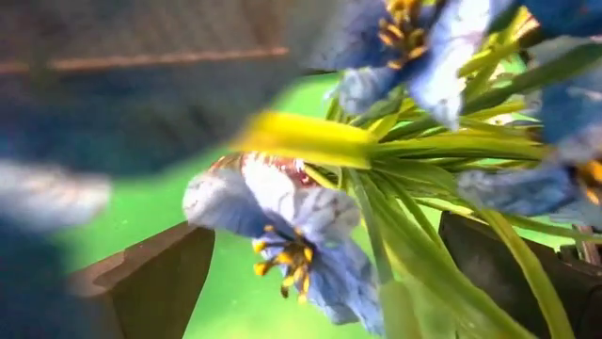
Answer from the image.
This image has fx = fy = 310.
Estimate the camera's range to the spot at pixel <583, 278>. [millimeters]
62
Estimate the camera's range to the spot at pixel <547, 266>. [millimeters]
68
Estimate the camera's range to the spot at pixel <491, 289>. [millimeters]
83
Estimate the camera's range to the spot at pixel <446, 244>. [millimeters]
104
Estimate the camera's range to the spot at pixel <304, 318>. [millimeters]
257
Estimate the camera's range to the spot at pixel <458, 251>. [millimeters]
97
